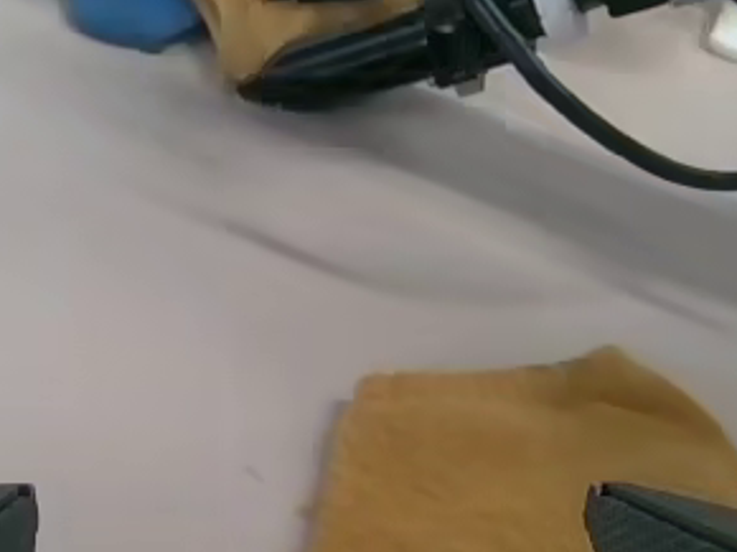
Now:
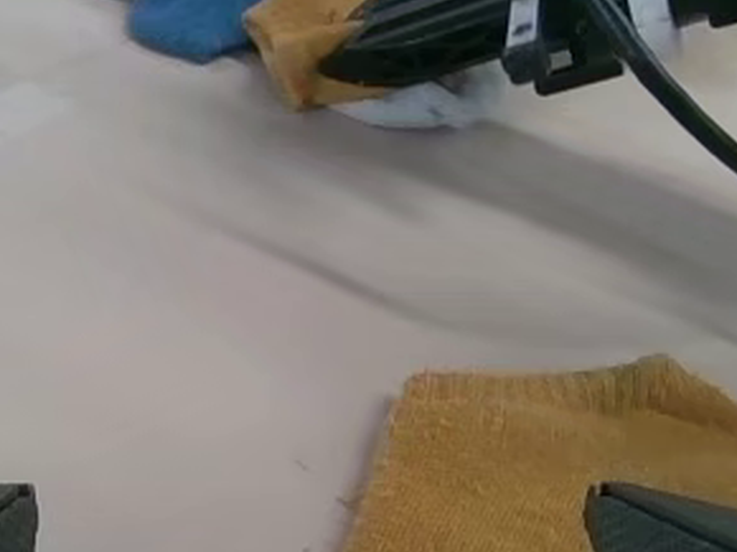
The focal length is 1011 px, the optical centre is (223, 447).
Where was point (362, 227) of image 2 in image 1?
[301, 222]
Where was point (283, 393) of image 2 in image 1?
[232, 399]
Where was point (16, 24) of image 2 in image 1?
out of view
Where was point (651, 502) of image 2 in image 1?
on the gripper
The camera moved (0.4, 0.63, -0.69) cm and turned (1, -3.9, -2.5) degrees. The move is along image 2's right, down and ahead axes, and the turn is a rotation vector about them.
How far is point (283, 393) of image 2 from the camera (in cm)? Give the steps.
Match in image 1: (232, 399)
Lens distortion: small
With the camera's turn undone = (232, 399) rotated by (-1, 3.9, 2.5) degrees = (303, 418)
Parallax in y = 418 - 393 = 25 px
Pixels from centre = 418 - 447 = -29 px
Depth = (focal length · move down - pixels from centre · move ahead) / parallax = (1011 · 0.63 - (-29) · (-0.69)) / 25 = (636.93 - 20.01) / 25 = 616.92 / 25 = 24.7 cm
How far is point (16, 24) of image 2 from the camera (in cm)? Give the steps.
Match in image 1: out of view, so can't triangulate
Depth ≈ 40.4 cm
